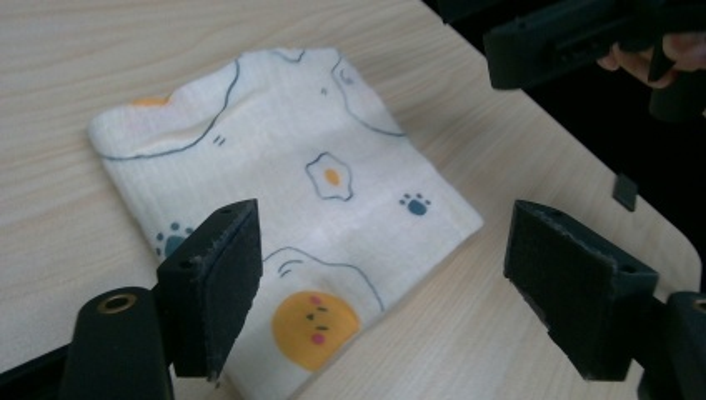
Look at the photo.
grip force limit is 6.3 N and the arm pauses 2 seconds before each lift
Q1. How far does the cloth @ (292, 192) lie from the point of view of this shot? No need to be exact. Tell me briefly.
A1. The cloth @ (292, 192) lies at roughly 17 cm from the camera.

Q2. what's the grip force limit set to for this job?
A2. 6.3 N

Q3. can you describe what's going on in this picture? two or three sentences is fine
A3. a folded white cloth with cartoon eggs and paw prints lies on a light wood-look table. two dark gripper jaws reach in from the left and right, open on either side of it. at the top right, part of a hand is visible next to some dark equipment.

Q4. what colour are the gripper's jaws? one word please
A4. black

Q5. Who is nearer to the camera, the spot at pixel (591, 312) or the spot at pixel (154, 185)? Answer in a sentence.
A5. In the comparison between the spot at pixel (591, 312) and the spot at pixel (154, 185), the closer to the camera is the spot at pixel (591, 312).

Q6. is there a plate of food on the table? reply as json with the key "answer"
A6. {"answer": "no"}

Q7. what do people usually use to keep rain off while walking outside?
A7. an umbrella

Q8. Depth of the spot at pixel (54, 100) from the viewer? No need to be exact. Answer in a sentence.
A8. The distance between the lens and the spot at pixel (54, 100) is 17 cm.

